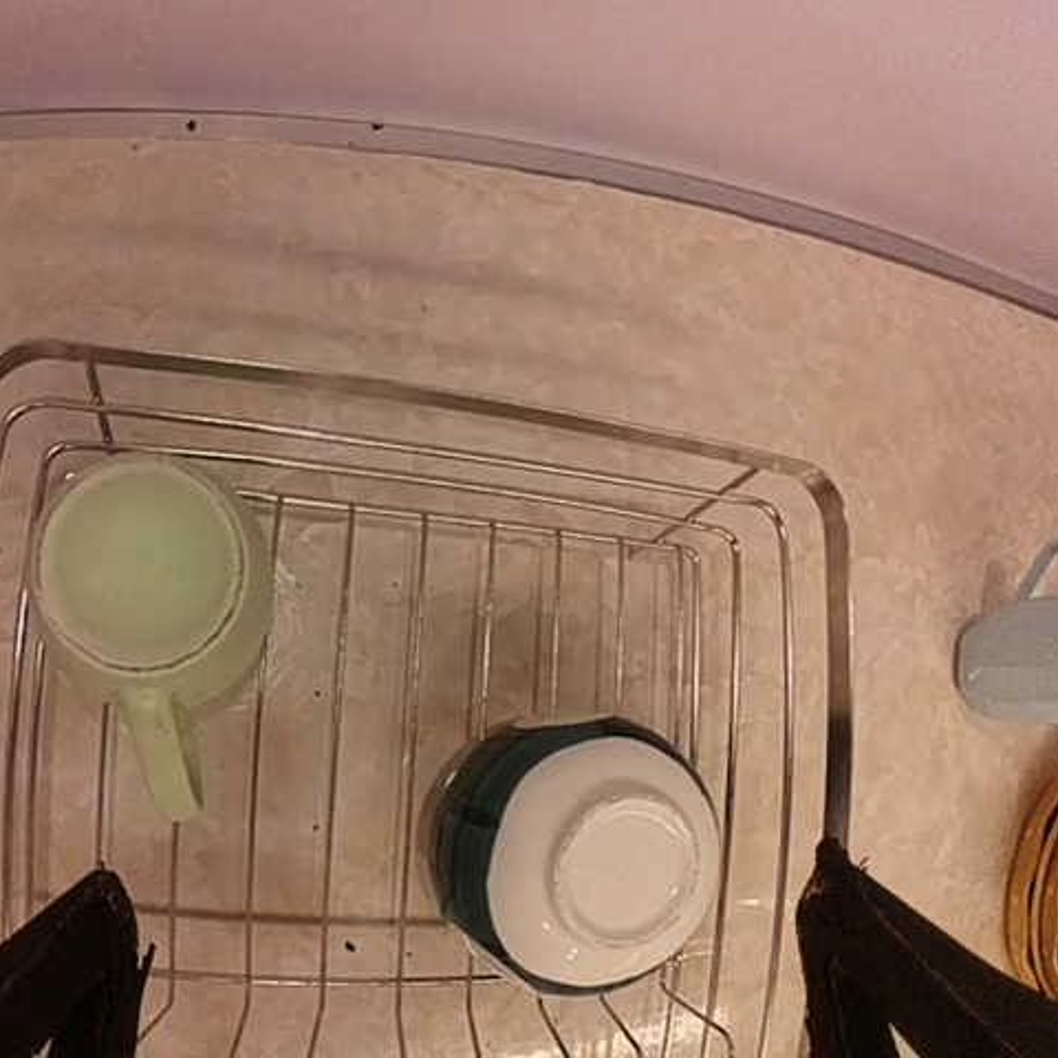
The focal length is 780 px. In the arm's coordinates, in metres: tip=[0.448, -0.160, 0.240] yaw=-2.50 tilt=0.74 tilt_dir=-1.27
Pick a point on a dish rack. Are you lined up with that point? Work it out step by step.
Dish rack: at (490, 560)
Spot straight below the gripper: (302, 779)
Gap right in the image ≈ 0.083 m
Gap up in the image ≈ 0.095 m
Image right, in the arm's axes = (cos(yaw), sin(yaw)) = (cos(-2.50), sin(-2.50)) = (-0.801, -0.598)
Image up, in the arm's axes = (-sin(yaw), cos(yaw)) = (0.598, -0.801)
Move = gap right × image right + gap up × image up = 0.083 × (-0.801, -0.598) + 0.095 × (0.598, -0.801) = (-0.010, -0.126) m
New position = tip + move = (0.448, -0.160) + (-0.010, -0.126) = (0.438, -0.286) m
Length of the move = √((-0.010)² + (-0.126)²) = 0.126 m
Lined up (within 0.02 m)? 0.126 ≥ 0.02, so no
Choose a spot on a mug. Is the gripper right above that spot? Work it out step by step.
Mug: at (1054, 660)
Spot straight below the gripper: (302, 779)
Gap right in the image ≈ 0.387 m
Gap up in the image ≈ 0.030 m
Image right, in the arm's axes = (cos(yaw), sin(yaw)) = (cos(-2.50), sin(-2.50)) = (-0.801, -0.598)
Image up, in the arm's axes = (-sin(yaw), cos(yaw)) = (0.598, -0.801)
Move = gap right × image right + gap up × image up = 0.387 × (-0.801, -0.598) + 0.030 × (0.598, -0.801) = (-0.292, -0.255) m
New position = tip + move = (0.448, -0.160) + (-0.292, -0.255) = (0.156, -0.415) m
Length of the move = √((-0.292)² + (-0.255)²) = 0.388 m
Lined up (within 0.02 m)? 0.388 ≥ 0.02, so no
